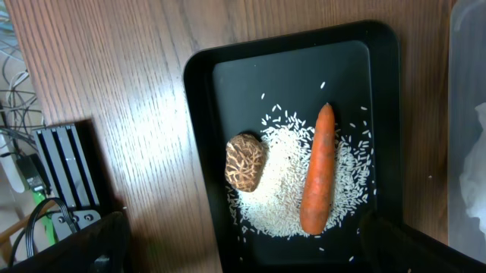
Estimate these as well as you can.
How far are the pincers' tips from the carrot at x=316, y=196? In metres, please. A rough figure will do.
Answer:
Estimated at 0.17 m.
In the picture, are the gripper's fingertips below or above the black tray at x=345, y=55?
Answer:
In the picture, the gripper's fingertips are below the black tray at x=345, y=55.
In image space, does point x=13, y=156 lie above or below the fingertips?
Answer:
Point x=13, y=156 appears above the fingertips in the photo.
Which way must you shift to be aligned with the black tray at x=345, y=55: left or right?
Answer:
The answer is right.
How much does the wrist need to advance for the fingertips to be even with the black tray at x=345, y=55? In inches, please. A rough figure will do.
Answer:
Estimated 7 in.
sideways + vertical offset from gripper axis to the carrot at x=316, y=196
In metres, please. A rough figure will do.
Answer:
Shift 0.07 m to the right and 0.09 m down.
